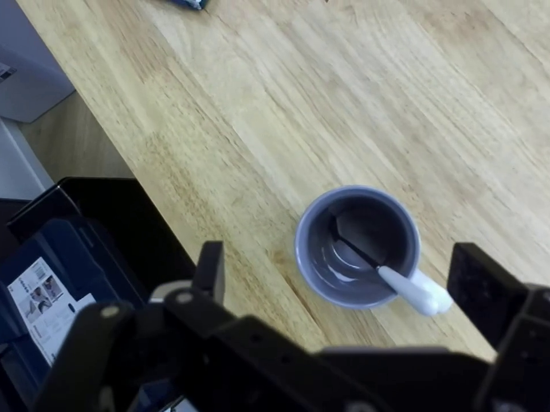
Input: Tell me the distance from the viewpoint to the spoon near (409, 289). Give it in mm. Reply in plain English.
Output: It's roughly 270 millimeters from the lens.
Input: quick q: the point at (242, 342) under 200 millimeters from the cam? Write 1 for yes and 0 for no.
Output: 1
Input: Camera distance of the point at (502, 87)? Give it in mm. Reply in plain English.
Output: The point at (502, 87) sits about 389 millimeters away.
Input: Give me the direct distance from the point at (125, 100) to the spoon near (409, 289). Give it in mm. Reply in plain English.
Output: Straight line: 374 millimeters.
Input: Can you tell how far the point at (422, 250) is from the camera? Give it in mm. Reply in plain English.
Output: Close to 399 millimeters.
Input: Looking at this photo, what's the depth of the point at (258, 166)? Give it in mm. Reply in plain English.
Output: Around 438 millimeters.
